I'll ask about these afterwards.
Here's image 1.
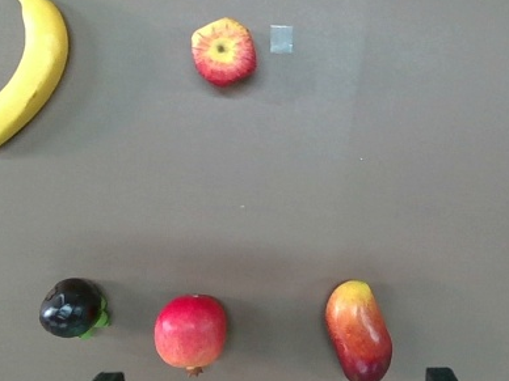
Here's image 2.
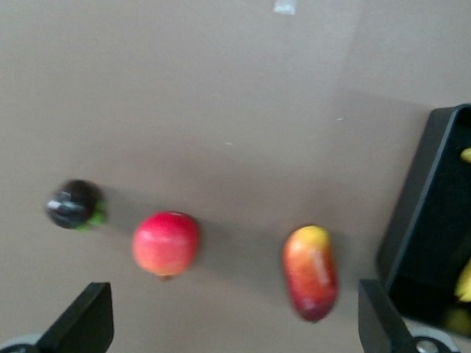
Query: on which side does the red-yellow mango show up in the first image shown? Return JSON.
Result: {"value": "right"}
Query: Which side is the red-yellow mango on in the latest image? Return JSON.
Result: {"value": "right"}
